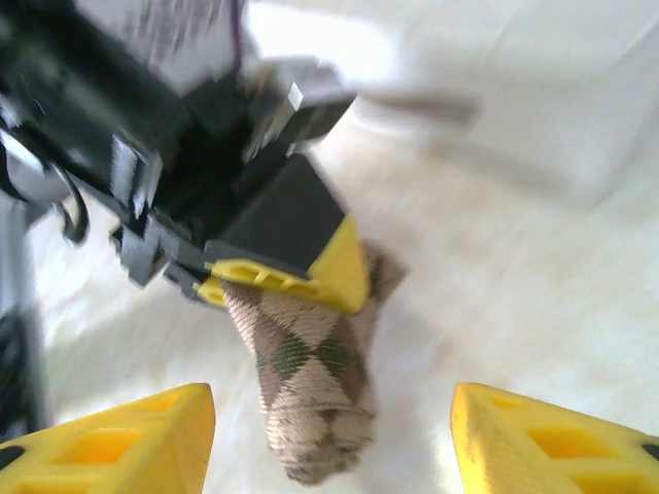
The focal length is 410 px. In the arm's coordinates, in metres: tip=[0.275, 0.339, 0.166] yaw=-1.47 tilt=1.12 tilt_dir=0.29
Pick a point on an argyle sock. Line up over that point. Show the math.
Argyle sock: pixel (309, 396)
Spot straight below the gripper: (438, 481)
Gap right in the image ~ -0.023 m
Gap up in the image ~ 0.014 m
Image right, in the arm's axes = (cos(yaw), sin(yaw)) = (cos(-1.47), sin(-1.47)) = (0.101, -0.995)
Image up, in the arm's axes = (-sin(yaw), cos(yaw)) = (0.995, 0.101)
Move = gap right * image right + gap up * image up = -0.023 * (0.101, -0.995) + 0.014 * (0.995, 0.101) = (0.012, 0.024) m
New position = tip + move = (0.275, 0.339) + (0.012, 0.024) = (0.287, 0.363) m
Length of the move = sqrt(0.012**2 + 0.024**2) = 0.027 m
Lined up to begin with (within 0.02 m)? 0.027 >= 0.02, so no
